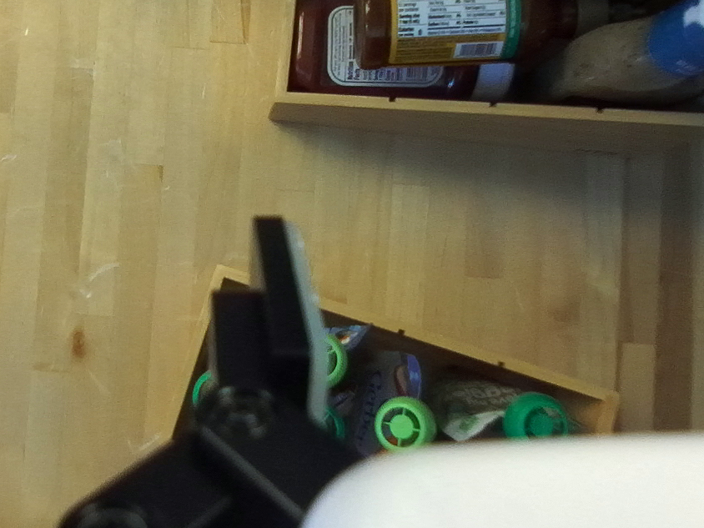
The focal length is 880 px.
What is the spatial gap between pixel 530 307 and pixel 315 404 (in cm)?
56.1

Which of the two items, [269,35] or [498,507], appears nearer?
[498,507]

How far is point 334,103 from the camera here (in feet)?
1.89

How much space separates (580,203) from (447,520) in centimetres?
61.5

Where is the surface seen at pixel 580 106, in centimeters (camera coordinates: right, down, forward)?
(14.4, -10.3, 60.0)

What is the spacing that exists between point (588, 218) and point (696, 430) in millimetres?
169

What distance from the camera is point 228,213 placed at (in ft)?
2.08

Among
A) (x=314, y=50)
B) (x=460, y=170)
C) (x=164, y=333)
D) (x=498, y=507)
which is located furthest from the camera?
(x=460, y=170)

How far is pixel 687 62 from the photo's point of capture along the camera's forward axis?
50.4 centimetres

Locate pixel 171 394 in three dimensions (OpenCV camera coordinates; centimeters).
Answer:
(-13.0, 9.5, 62.3)

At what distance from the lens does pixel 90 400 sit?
0.61 metres

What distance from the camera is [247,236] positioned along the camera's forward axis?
0.64 metres

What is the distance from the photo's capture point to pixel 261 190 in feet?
2.10

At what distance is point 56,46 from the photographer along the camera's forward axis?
0.61m

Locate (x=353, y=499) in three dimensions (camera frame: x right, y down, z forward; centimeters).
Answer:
(0.0, 2.4, 9.1)

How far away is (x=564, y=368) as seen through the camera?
26.52 inches

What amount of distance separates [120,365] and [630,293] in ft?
1.22

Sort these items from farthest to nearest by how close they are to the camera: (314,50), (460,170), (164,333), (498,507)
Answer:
(460,170), (164,333), (314,50), (498,507)

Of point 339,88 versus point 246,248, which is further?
point 246,248

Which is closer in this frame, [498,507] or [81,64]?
[498,507]

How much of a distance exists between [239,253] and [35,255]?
149 millimetres

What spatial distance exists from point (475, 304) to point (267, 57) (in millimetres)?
237

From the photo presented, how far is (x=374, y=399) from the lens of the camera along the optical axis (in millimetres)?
516
